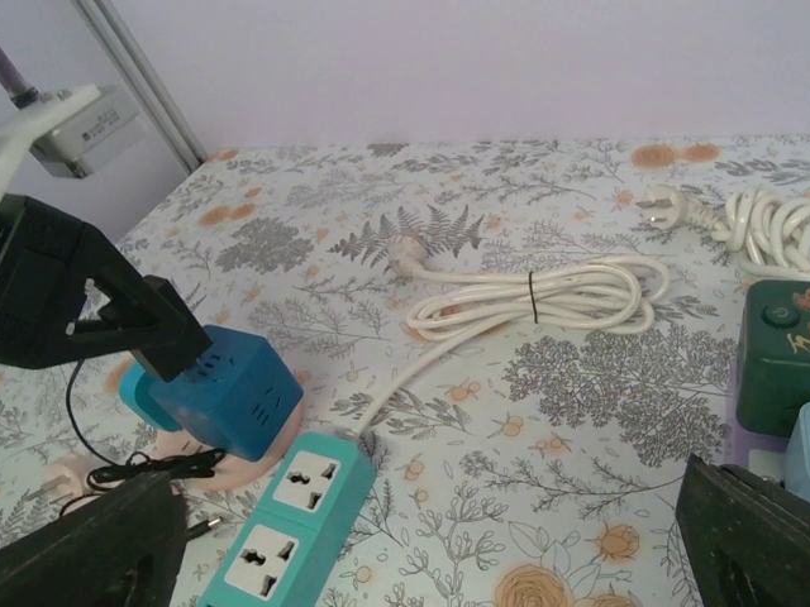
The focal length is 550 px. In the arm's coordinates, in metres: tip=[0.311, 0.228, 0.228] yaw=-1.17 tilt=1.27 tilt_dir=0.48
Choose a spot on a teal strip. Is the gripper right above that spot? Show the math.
Teal strip: pixel (298, 507)
Where the gripper would land: below the image
Error right in the image ≈ -0.135 m
Error up in the image ≈ 0.103 m
Image right, in the arm's axes = (cos(yaw), sin(yaw)) = (cos(-1.17), sin(-1.17)) = (0.390, -0.921)
Image up, in the arm's axes = (-sin(yaw), cos(yaw)) = (0.921, 0.390)
Move = error right * image right + error up * image up = -0.135 * (0.390, -0.921) + 0.103 * (0.921, 0.390) = (0.042, 0.165) m
Goal = tip + move = (0.311, 0.228) + (0.042, 0.165) = (0.353, 0.393) m
Length of the move = sqrt(0.042^2 + 0.165^2) = 0.170 m
Lined up (within 0.02 m)? 0.170 >= 0.02, so no
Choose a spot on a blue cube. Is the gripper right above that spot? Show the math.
Blue cube: pixel (241, 400)
Where the gripper would land: below the image
Error right in the image ≈ -0.160 m
Error up in the image ≈ 0.150 m
Image right, in the arm's axes = (cos(yaw), sin(yaw)) = (cos(-1.17), sin(-1.17)) = (0.390, -0.921)
Image up, in the arm's axes = (-sin(yaw), cos(yaw)) = (0.921, 0.390)
Move = error right * image right + error up * image up = -0.160 * (0.390, -0.921) + 0.150 * (0.921, 0.390) = (0.076, 0.206) m
Goal = tip + move = (0.311, 0.228) + (0.076, 0.206) = (0.387, 0.434) m
Length of the move = sqrt(0.076^2 + 0.206^2) = 0.220 m
Lined up (within 0.02 m)? 0.220 >= 0.02, so no
